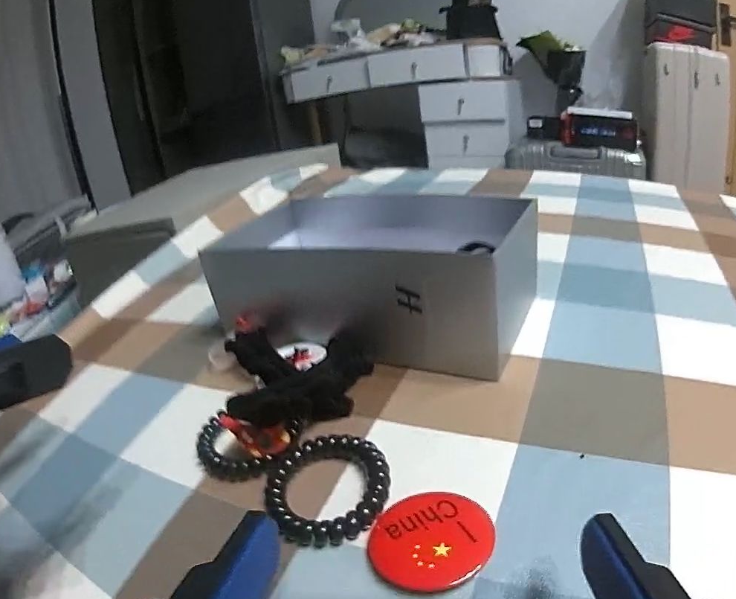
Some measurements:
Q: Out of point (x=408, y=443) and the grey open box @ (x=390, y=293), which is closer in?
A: Point (x=408, y=443)
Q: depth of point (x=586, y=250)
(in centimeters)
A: Roughly 33.6cm
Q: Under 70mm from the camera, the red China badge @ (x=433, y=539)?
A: Nope
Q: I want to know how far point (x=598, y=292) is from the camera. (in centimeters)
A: Roughly 27.3cm
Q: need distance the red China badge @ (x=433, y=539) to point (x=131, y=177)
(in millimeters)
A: Roughly 3137mm
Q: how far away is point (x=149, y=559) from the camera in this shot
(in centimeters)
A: Roughly 15.0cm
